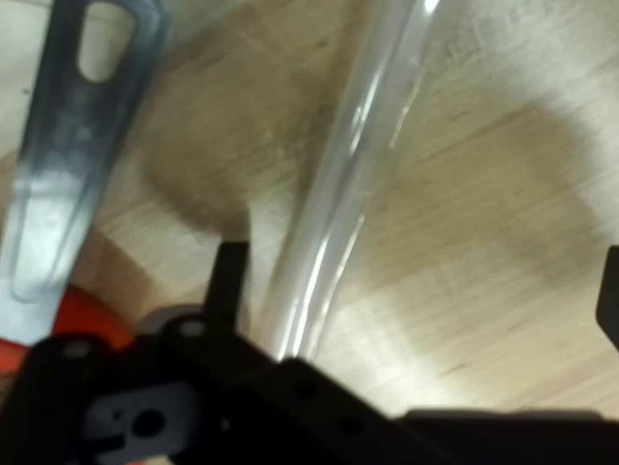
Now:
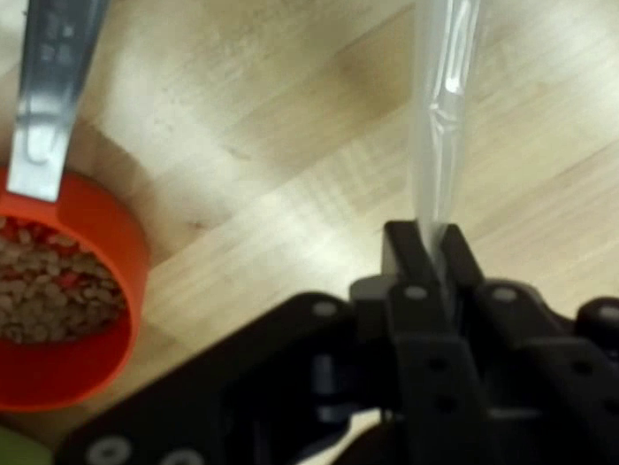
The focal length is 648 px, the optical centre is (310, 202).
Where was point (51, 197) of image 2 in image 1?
[39, 339]
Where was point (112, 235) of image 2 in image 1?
hidden
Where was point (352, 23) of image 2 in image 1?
[440, 129]
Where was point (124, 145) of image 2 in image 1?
[138, 258]
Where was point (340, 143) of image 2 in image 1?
[407, 270]
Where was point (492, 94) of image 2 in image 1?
[602, 223]
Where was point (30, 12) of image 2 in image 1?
[34, 105]
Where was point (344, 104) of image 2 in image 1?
[418, 225]
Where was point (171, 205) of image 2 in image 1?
hidden
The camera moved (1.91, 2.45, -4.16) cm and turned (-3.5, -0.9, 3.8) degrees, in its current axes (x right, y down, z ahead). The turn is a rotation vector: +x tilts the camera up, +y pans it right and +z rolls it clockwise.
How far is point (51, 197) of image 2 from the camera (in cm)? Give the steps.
In image 1: (39, 339)
Lens distortion: small
Without the rotation = (39, 339) rotated by (3.5, 0.9, -3.8) degrees = (62, 314)
Parallax in y = 314 - 197 = 117 px
Pixels from centre = 314 - 202 = 112 px
Depth = (focal length × move down - pixels from centre × move ahead) / parallax = (648 × 2.45 - 112 × (-4.16)) / 117 = (1587.6 - (-465.92)) / 117 = 2053.52 / 117 = 17.6 cm
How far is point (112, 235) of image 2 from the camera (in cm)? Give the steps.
In image 1: hidden, so can't triangulate
Depth by eye ≈ 19.3 cm
